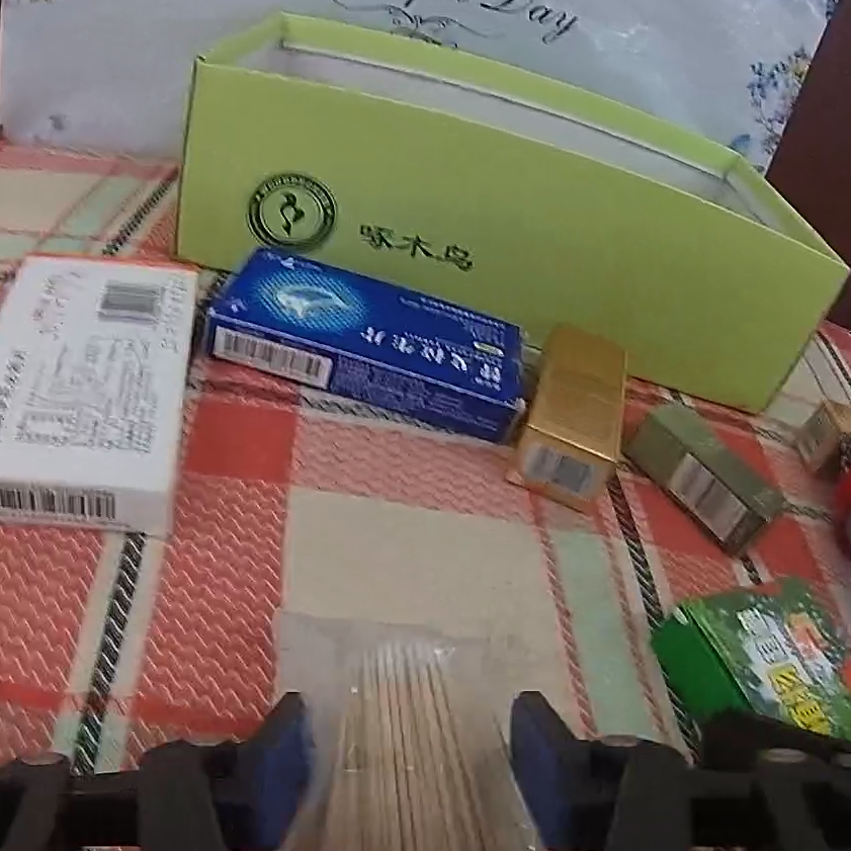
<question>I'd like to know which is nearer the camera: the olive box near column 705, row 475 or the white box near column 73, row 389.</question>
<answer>the white box</answer>
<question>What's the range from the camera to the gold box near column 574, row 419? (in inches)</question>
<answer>9.5 inches</answer>
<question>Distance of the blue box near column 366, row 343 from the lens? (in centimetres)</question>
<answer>25.0 centimetres</answer>
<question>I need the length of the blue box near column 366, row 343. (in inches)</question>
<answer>4.4 inches</answer>
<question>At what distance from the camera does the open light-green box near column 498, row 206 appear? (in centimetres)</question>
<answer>26.8 centimetres</answer>
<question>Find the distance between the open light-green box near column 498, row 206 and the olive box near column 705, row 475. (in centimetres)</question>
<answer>12.7 centimetres</answer>
